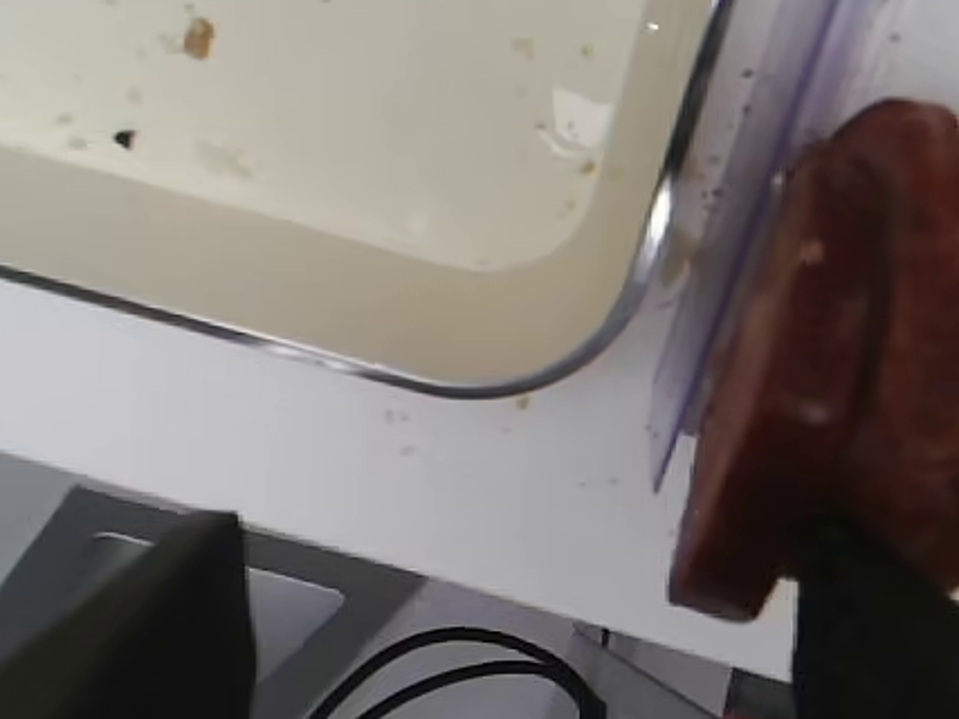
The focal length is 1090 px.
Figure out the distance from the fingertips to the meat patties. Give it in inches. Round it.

2 inches

